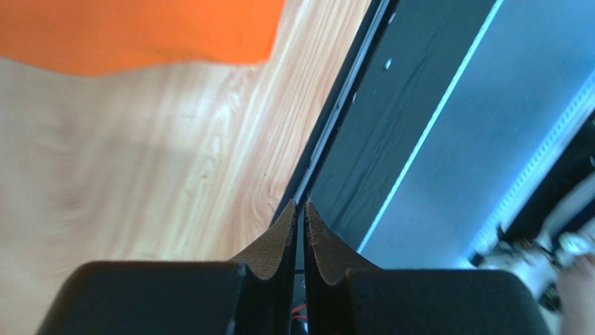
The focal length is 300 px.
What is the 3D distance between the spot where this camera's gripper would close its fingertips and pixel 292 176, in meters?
0.139

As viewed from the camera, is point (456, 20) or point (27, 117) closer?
point (27, 117)

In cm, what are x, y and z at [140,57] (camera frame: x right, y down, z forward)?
(-9.7, -6.8, 18.0)

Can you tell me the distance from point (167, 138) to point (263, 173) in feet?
0.286

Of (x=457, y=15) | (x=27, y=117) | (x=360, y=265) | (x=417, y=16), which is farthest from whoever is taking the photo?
(x=457, y=15)

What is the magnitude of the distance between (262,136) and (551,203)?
917 mm

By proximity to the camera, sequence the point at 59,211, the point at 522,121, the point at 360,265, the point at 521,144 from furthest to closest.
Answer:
the point at 521,144, the point at 522,121, the point at 59,211, the point at 360,265

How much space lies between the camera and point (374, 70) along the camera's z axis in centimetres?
27.2

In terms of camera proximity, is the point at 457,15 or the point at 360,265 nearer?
the point at 360,265

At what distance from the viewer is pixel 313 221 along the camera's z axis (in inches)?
4.56

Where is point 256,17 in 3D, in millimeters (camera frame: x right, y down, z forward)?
(-30, -102, 201)

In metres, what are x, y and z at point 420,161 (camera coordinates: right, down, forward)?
(0.146, -0.011, 0.371)

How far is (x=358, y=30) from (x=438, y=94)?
0.133 metres

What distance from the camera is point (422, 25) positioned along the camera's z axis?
0.271 meters

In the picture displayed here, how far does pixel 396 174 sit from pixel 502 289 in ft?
1.111

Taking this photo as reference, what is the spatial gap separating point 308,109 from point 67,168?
0.177m

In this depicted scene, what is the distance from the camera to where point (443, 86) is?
1.059ft

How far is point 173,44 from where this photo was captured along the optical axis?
0.185 metres

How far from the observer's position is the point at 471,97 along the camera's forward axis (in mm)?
359

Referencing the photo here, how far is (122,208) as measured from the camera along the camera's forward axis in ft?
0.721

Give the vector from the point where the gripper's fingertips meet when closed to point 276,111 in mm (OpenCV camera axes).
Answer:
(-20, -67, 95)

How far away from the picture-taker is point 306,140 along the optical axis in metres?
0.275

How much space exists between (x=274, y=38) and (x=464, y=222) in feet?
1.562

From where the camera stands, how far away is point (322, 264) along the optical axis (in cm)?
7.7

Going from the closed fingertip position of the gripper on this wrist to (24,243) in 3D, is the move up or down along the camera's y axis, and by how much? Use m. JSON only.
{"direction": "down", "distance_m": 0.029}

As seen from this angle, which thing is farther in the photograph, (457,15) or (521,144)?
(521,144)

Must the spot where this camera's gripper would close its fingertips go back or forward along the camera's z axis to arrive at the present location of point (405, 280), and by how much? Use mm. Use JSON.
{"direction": "back", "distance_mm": 117}
